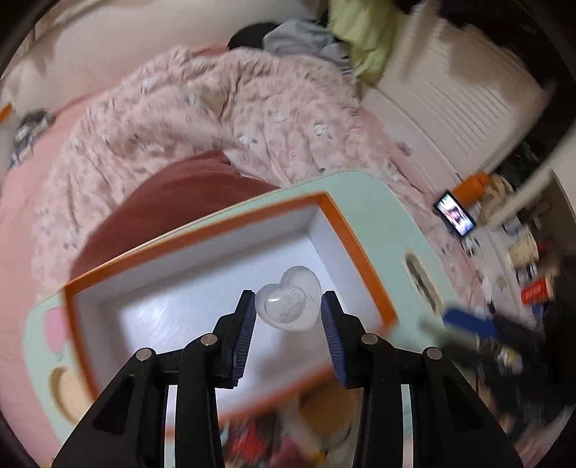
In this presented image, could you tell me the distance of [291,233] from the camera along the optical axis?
235mm

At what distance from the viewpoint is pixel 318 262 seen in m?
0.230

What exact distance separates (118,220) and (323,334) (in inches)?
10.69

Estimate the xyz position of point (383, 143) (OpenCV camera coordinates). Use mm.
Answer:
(341, -349, 680)

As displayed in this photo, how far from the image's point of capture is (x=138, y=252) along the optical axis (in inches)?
5.25

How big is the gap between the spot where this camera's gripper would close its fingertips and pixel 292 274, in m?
0.016

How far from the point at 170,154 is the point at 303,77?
56.3 centimetres

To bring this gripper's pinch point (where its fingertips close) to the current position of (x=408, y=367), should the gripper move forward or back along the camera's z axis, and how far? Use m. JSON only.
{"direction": "back", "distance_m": 0.071}

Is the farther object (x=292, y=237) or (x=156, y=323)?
(x=292, y=237)

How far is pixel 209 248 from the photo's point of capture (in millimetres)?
177

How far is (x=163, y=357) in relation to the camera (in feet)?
0.224

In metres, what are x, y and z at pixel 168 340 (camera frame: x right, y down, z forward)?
(-0.107, 0.090, 0.166)

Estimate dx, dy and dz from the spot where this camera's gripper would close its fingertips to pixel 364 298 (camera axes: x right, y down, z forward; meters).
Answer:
(0.068, 0.014, 0.049)

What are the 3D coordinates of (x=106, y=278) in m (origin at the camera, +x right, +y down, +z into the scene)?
(-0.142, 0.029, 0.130)

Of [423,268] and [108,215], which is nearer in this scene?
[423,268]

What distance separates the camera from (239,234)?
182 mm

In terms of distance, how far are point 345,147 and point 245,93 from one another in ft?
1.286

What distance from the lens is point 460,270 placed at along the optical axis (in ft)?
1.495

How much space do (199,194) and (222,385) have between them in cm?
22.1

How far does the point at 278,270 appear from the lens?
21.7cm

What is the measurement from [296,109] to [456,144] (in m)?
0.535

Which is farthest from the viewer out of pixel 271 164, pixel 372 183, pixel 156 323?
pixel 271 164

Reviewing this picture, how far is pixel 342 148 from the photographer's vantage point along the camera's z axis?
0.544m

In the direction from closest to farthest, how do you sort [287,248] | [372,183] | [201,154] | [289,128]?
[287,248] → [372,183] → [201,154] → [289,128]

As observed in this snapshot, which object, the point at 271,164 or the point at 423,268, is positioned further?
the point at 271,164

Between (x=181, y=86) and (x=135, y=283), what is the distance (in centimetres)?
46.3

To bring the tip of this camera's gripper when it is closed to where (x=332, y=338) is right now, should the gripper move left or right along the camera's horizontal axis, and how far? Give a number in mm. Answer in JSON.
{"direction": "right", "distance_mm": 19}
